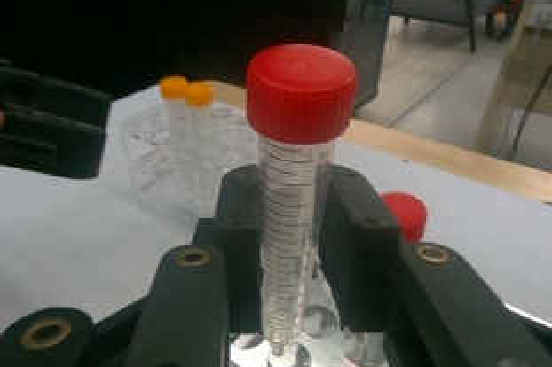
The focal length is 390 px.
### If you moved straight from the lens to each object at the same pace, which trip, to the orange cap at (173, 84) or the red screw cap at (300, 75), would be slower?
the orange cap

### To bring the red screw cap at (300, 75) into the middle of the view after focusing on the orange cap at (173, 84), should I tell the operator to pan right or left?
right

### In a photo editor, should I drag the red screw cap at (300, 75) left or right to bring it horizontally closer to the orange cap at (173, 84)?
left

